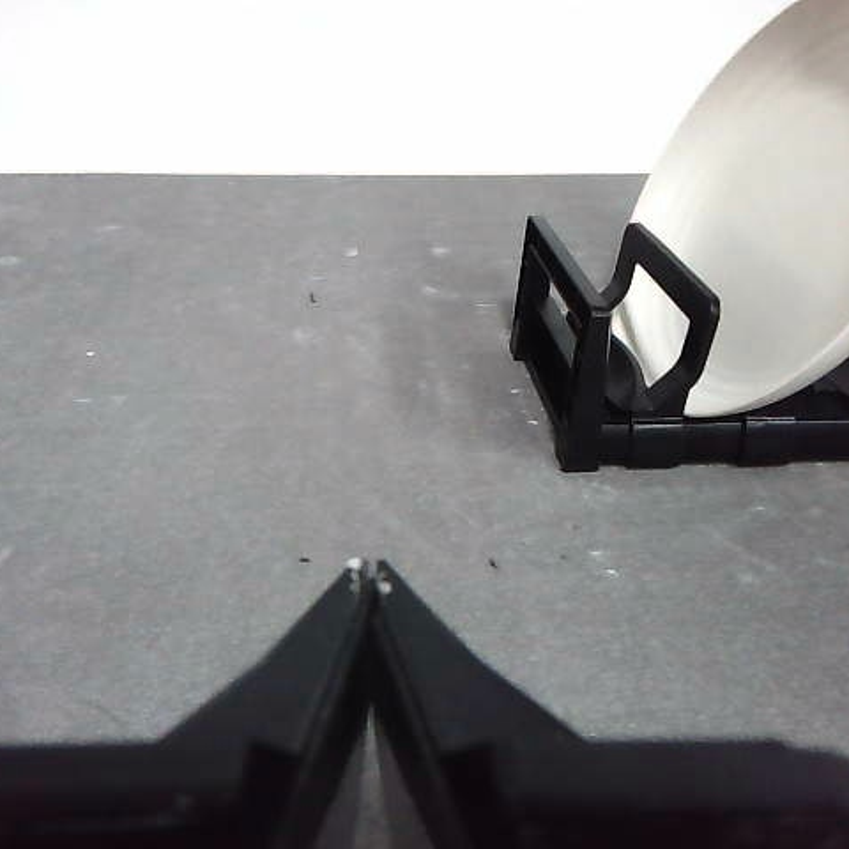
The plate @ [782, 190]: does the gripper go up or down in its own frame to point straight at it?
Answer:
In the gripper's own frame, the vertical direction toward the plate @ [782, 190] is up.
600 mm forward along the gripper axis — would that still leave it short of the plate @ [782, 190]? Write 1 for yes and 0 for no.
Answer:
0
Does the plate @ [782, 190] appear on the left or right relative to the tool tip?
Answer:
With respect to the fingers, the plate @ [782, 190] is located on the right.
